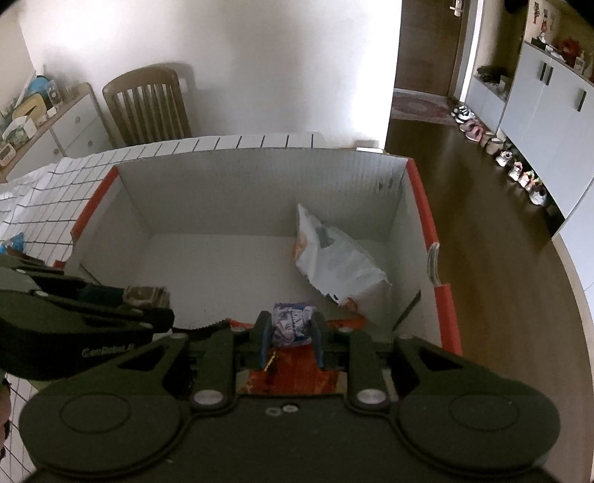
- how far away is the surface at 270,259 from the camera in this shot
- It's about 27.3 cm away.
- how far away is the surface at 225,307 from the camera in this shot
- That's 24.7 cm.
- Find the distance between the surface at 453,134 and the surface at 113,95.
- They're about 225.3 cm apart.
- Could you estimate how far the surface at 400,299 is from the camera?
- About 20.5 cm.
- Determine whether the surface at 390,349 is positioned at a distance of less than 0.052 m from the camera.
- no
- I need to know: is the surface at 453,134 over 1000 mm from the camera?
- yes
